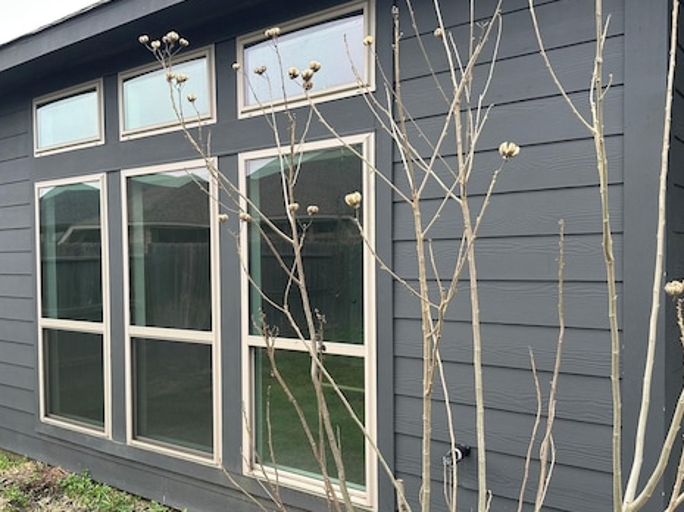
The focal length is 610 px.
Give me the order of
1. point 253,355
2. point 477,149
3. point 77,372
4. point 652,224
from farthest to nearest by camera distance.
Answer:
point 77,372 > point 253,355 > point 477,149 > point 652,224

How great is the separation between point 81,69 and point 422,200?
8.13 ft

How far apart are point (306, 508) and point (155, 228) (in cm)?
169

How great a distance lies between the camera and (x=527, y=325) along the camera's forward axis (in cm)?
220

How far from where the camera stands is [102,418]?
3.67 metres

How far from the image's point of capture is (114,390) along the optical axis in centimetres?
356

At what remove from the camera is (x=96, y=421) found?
3707 millimetres

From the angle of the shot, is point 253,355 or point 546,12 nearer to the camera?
point 546,12

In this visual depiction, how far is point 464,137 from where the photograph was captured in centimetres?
237

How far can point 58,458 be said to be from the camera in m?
4.01

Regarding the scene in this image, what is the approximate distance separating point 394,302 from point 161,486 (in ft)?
6.21

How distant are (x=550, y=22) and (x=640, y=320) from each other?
1.07m

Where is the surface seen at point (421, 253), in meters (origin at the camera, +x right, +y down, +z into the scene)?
(0.18, 0.00, 1.38)

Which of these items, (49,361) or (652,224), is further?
(49,361)

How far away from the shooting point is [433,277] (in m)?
2.42

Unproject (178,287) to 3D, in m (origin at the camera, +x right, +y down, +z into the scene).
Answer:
(-0.89, 0.17, 3.27)

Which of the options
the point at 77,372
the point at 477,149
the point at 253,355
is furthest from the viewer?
the point at 77,372

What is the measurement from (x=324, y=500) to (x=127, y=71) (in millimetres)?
2568

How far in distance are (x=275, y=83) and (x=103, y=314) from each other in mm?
1774

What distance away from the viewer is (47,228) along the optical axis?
3.98 meters

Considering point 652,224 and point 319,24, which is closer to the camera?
point 652,224

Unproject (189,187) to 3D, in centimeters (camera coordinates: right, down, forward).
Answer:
(-81, -36, 320)

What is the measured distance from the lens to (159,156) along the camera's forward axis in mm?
3299
